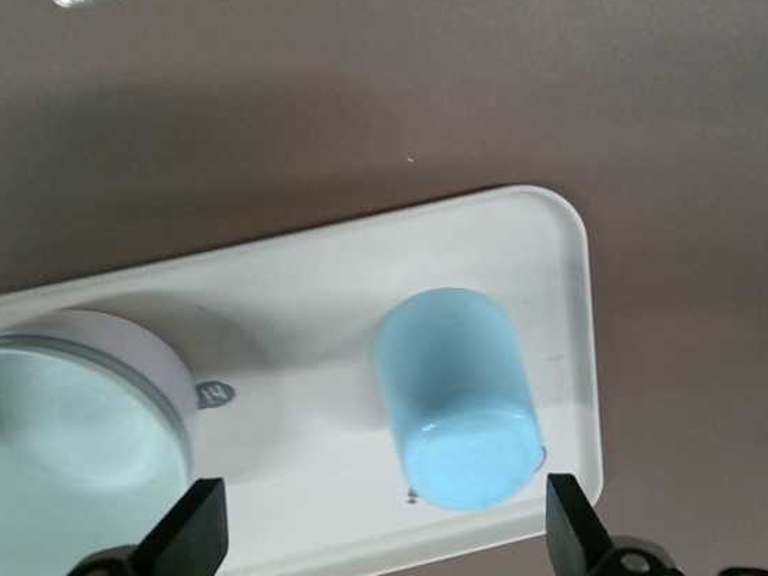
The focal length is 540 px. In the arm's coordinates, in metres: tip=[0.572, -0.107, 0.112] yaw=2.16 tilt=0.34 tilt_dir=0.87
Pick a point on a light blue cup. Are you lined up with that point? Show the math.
Light blue cup: at (448, 357)
Where the gripper would land: (378, 310)
Error right in the image ≈ 0.027 m
Error up in the image ≈ 0.003 m
Image right, in the arm's axes = (cos(yaw), sin(yaw)) = (cos(2.16), sin(2.16)) = (-0.556, 0.831)
Image up, in the arm's axes = (-sin(yaw), cos(yaw)) = (-0.831, -0.556)
Move = error right × image right + error up × image up = 0.027 × (-0.556, 0.831) + 0.003 × (-0.831, -0.556) = (-0.018, 0.021) m
Target = tip + move = (0.572, -0.107) + (-0.018, 0.021) = (0.554, -0.086) m
Length of the move = √((-0.018)² + 0.021²) = 0.028 m
Lined up (within 0.02 m)? 0.028 ≥ 0.02, so no
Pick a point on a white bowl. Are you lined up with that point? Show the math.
White bowl: at (85, 400)
Where the gripper would land: (378, 310)
Error right in the image ≈ -0.140 m
Error up in the image ≈ -0.027 m
Image right, in the arm's axes = (cos(yaw), sin(yaw)) = (cos(2.16), sin(2.16)) = (-0.556, 0.831)
Image up, in the arm's axes = (-sin(yaw), cos(yaw)) = (-0.831, -0.556)
Move = error right × image right + error up × image up = -0.140 × (-0.556, 0.831) + (-0.027) × (-0.831, -0.556) = (0.100, -0.101) m
Target = tip + move = (0.572, -0.107) + (0.100, -0.101) = (0.672, -0.208) m
Length of the move = √(0.100² + (-0.101)²) = 0.142 m
Lined up (within 0.02 m)? 0.142 ≥ 0.02, so no
